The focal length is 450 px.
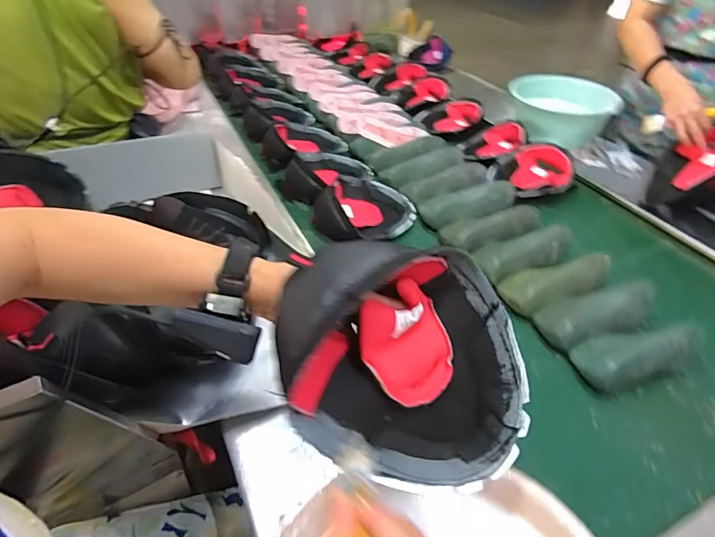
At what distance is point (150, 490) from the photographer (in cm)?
58.4

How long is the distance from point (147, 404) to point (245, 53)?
1.822 m

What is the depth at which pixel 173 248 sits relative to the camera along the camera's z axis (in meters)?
0.378

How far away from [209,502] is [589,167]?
49.28 inches

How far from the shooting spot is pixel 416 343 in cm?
38.1

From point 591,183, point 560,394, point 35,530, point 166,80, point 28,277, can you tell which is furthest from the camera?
point 591,183

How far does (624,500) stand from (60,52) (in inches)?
46.80

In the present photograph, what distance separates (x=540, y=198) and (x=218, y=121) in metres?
1.004

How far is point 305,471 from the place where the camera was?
566 millimetres

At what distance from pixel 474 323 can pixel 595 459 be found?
0.408m

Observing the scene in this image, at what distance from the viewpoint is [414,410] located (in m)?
0.375

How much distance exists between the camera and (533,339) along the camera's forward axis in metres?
0.796

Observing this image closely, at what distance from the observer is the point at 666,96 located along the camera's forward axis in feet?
3.725

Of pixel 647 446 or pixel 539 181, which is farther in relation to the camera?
pixel 539 181

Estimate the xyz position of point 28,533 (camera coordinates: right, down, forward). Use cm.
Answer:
(-19.2, 15.5, 26.3)

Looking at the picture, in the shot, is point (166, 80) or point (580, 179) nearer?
point (166, 80)

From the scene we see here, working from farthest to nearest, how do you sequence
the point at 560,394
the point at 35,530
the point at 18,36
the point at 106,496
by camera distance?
the point at 18,36, the point at 560,394, the point at 106,496, the point at 35,530

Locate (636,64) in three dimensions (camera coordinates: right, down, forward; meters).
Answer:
(0.734, -0.535, 1.181)

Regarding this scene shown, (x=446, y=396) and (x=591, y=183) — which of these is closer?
(x=446, y=396)

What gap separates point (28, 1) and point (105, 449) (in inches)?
31.09

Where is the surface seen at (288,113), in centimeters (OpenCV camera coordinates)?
(-22.7, -50.4, 146.8)

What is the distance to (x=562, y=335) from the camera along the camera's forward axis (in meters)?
0.764

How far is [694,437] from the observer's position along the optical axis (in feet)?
2.168
